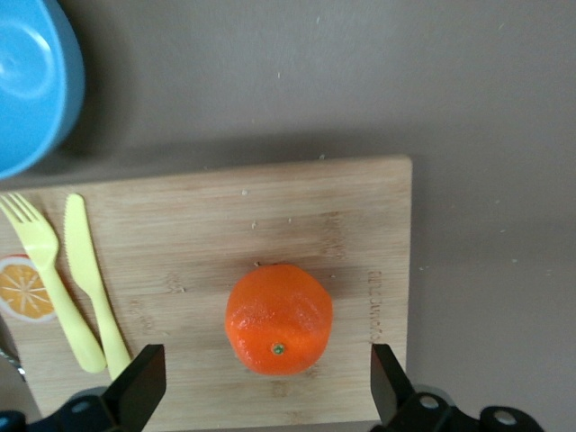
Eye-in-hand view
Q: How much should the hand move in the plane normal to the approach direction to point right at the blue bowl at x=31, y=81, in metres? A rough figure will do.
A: Left: 0.15 metres, up: 0.14 metres.
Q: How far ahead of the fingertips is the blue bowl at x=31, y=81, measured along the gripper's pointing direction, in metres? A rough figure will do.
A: 0.06 metres.
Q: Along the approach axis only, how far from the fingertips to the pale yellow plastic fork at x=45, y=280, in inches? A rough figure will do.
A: 4 inches.
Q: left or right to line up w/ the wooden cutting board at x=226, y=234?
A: Left.
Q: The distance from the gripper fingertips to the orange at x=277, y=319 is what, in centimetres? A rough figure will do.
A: 5 centimetres.
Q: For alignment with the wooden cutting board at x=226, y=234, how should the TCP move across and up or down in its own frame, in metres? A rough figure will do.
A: Left: 0.04 metres, up: 0.04 metres.
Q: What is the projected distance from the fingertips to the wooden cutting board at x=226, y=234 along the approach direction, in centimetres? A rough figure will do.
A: 9 centimetres.
